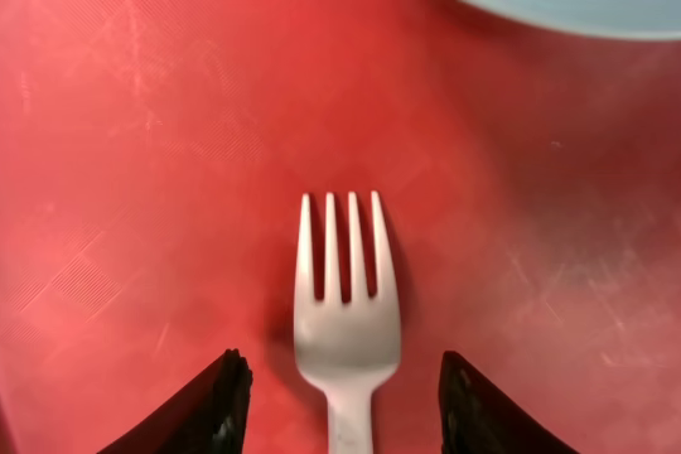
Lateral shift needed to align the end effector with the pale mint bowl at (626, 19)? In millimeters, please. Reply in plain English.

The horizontal offset in the image from the tool tip to the pale mint bowl at (626, 19) is 57mm right.

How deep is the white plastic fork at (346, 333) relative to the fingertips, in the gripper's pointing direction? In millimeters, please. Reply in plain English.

The axial distance from the jaws to the white plastic fork at (346, 333) is 8mm.

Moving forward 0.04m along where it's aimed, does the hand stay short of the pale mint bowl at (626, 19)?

no

